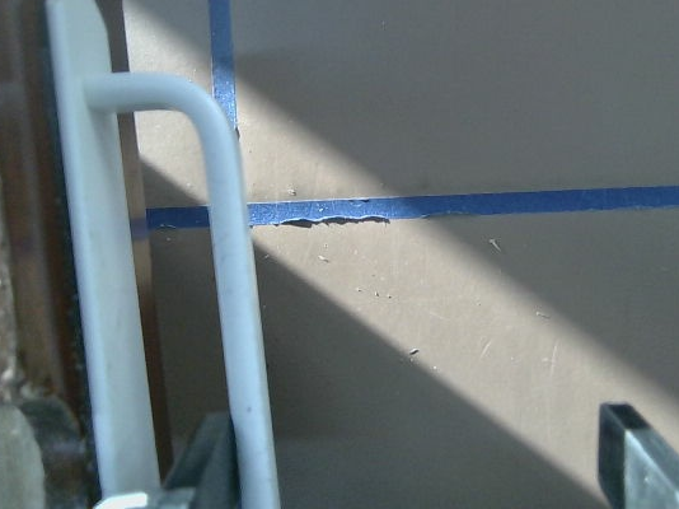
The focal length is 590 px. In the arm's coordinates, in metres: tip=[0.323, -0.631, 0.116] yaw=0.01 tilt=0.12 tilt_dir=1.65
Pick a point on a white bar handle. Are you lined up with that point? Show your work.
White bar handle: at (93, 94)
Going straight down, the gripper lands at: (402, 334)
Error right in the image ≈ -0.067 m
Error up in the image ≈ 0.082 m
Image right, in the arm's axes = (cos(yaw), sin(yaw)) = (cos(0.01), sin(0.01)) = (1.000, 0.010)
Image up, in the arm's axes = (-sin(yaw), cos(yaw)) = (-0.010, 1.000)
Move = error right × image right + error up × image up = -0.067 × (1.000, 0.010) + 0.082 × (-0.010, 1.000) = (-0.068, 0.081) m
Goal = tip + move = (0.323, -0.631) + (-0.068, 0.081) = (0.255, -0.550) m
Distance to move = √((-0.068)² + 0.081²) = 0.106 m
Lined up (within 0.02 m)? 0.106 ≥ 0.02, so no
